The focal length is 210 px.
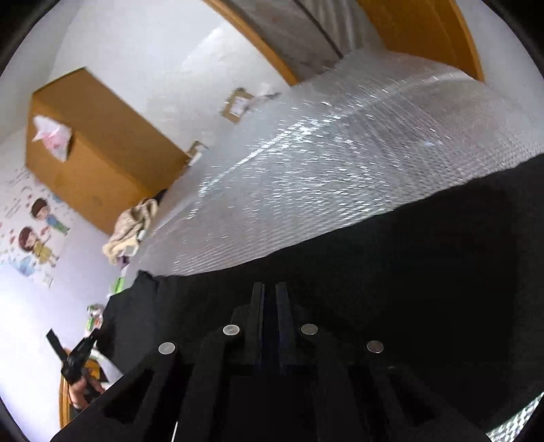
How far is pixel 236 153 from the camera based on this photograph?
1.337 feet

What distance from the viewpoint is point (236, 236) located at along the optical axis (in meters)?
0.23

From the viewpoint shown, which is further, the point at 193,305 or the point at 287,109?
the point at 287,109

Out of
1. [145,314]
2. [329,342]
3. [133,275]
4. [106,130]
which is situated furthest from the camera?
[106,130]

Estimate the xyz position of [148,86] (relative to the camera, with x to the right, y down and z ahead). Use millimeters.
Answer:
(-871, -1054, 1028)

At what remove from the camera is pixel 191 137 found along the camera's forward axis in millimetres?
1406

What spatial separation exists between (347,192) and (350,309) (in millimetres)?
96

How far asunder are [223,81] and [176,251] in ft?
4.16

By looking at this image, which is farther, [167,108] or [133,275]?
[167,108]

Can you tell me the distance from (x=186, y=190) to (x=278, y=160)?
341 millimetres

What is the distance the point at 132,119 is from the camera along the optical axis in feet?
3.68

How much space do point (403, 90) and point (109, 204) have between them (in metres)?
1.64

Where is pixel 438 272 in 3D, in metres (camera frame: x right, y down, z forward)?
(0.093, 0.021, 0.087)

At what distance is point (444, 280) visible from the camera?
0.08m

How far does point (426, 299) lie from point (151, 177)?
1.44 m

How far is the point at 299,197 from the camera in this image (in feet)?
0.66

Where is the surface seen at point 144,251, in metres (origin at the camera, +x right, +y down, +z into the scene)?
(-0.352, 0.049, 0.510)

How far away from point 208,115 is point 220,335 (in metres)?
1.54

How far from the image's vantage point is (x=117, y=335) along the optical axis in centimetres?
32.3

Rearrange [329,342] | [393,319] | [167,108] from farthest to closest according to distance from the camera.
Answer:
[167,108], [393,319], [329,342]

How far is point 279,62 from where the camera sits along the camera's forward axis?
3.178ft

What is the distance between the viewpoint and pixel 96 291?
120.4cm

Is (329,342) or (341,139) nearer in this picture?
(329,342)
